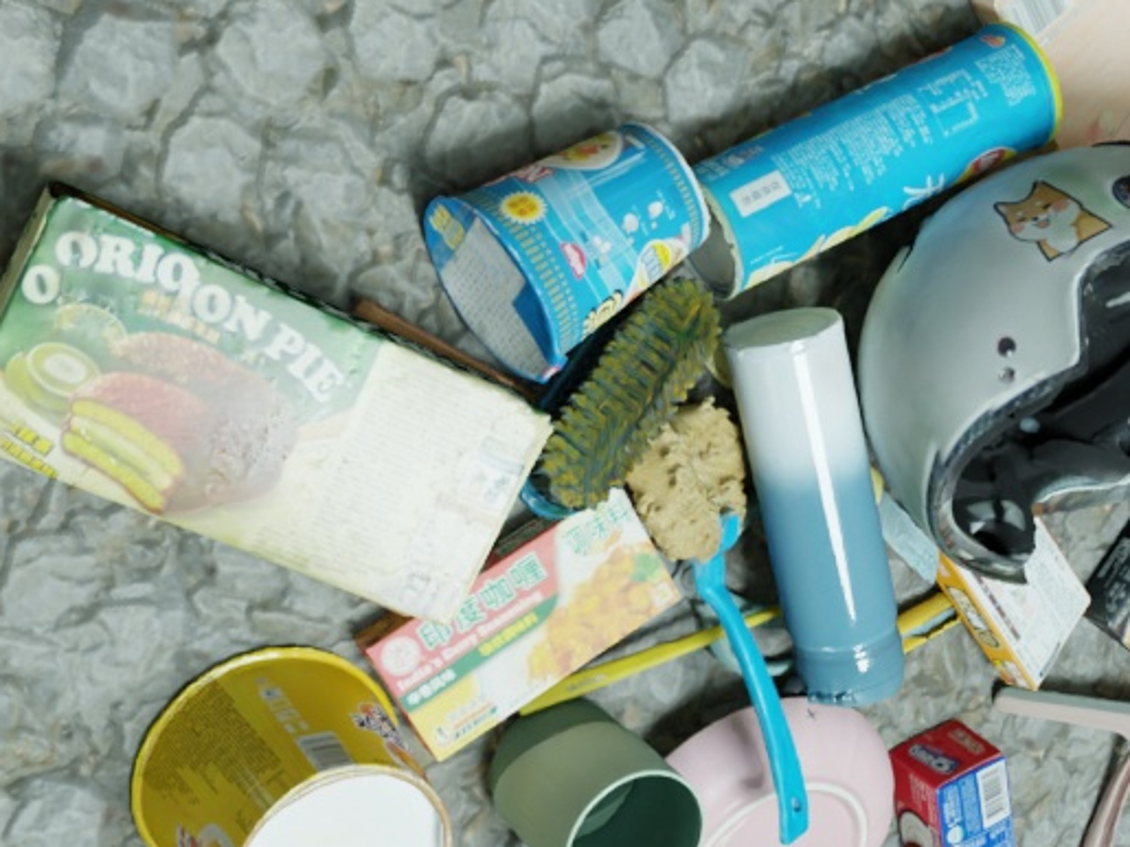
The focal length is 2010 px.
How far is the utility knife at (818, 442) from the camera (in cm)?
111.0
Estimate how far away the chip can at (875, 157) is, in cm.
104.9
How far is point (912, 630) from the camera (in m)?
1.194
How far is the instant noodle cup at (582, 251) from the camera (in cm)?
96.7
